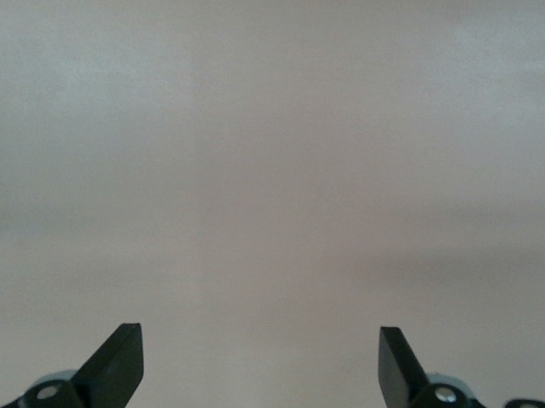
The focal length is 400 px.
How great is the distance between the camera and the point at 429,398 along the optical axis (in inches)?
4.09

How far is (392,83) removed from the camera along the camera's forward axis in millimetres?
536

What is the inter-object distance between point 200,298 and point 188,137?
0.776ft

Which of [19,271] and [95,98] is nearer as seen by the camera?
[95,98]

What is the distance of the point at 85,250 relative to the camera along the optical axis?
0.600 metres

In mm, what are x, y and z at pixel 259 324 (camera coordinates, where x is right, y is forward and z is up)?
(-19, 609, -180)

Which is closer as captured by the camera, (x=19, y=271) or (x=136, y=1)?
(x=136, y=1)

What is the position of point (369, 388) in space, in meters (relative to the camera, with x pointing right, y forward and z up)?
(0.150, 0.620, -0.285)

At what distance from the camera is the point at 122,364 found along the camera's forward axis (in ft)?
0.448

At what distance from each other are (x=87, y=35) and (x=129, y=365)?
52.9 cm

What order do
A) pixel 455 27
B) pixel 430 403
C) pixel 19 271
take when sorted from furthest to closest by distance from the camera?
pixel 19 271
pixel 455 27
pixel 430 403

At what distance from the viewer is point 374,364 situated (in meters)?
0.612

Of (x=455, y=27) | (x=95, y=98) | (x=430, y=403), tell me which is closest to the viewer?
(x=430, y=403)

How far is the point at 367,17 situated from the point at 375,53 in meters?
0.049

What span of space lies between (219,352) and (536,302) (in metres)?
0.480

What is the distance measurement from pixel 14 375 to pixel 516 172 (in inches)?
31.82

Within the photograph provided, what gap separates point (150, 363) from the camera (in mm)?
628

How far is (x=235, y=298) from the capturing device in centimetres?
60.3

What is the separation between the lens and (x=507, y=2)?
1.670 ft

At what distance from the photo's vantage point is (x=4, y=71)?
55.7cm

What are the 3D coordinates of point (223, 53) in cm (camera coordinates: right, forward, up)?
(-6.7, 53.9, 20.4)

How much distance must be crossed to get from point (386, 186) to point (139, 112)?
0.359 metres

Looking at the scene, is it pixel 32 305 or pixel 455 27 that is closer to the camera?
pixel 455 27
